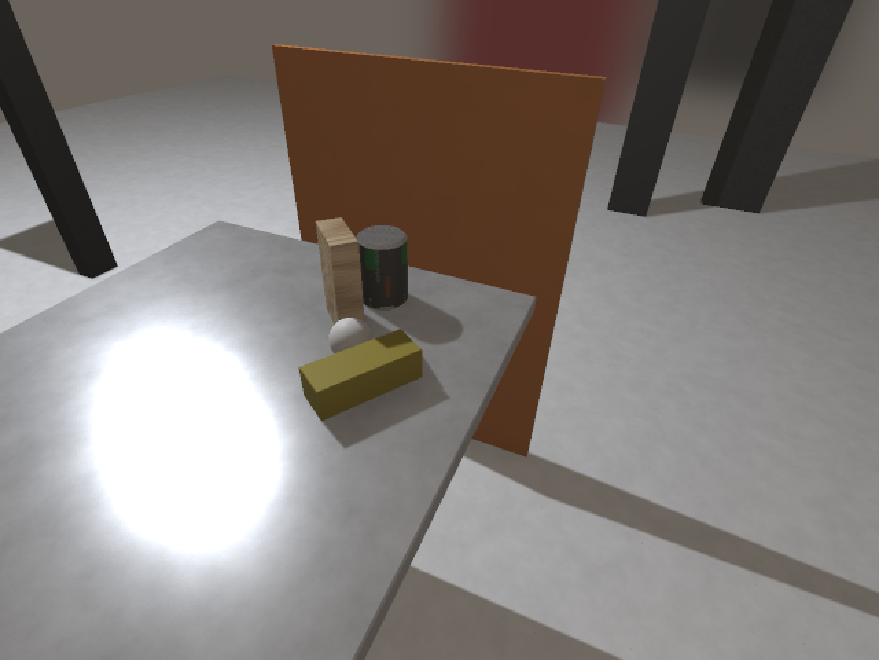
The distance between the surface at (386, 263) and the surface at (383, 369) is 7.3 inches.
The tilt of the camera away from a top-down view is 53°.
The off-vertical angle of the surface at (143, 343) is 90°.
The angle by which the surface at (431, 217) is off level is 90°.
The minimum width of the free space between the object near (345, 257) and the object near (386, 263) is 0.7 inches.
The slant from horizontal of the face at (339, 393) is 90°.
